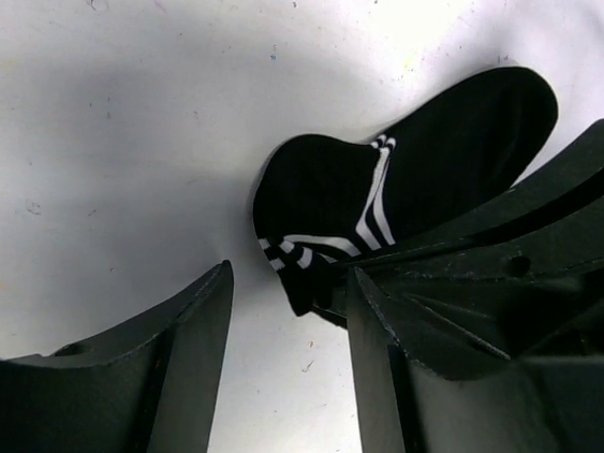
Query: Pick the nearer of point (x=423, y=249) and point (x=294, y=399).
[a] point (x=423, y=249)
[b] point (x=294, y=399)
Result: [a] point (x=423, y=249)
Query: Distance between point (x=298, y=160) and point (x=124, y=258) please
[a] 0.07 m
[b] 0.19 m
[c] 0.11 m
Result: [a] 0.07 m
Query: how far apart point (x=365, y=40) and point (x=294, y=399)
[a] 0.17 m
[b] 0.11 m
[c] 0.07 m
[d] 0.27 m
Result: [a] 0.17 m
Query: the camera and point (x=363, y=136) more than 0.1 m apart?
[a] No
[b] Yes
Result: [b] Yes
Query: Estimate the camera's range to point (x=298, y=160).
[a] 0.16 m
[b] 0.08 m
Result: [a] 0.16 m
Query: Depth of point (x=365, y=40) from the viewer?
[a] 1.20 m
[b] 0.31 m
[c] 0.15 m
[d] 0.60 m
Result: [c] 0.15 m
